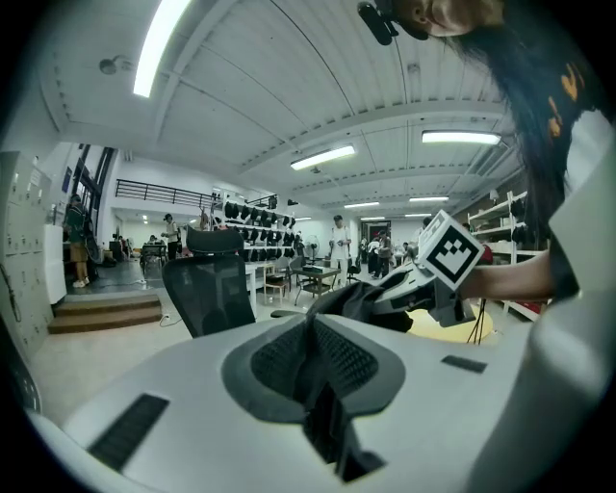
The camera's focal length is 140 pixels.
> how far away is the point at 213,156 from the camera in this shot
About 242.4 centimetres
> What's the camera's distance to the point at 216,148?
About 220.1 centimetres
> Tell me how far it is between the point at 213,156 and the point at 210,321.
About 325.8 centimetres
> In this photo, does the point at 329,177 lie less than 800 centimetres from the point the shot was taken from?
Yes
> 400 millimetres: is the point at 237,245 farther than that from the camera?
Yes
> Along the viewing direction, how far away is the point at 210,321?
About 58.4 centimetres
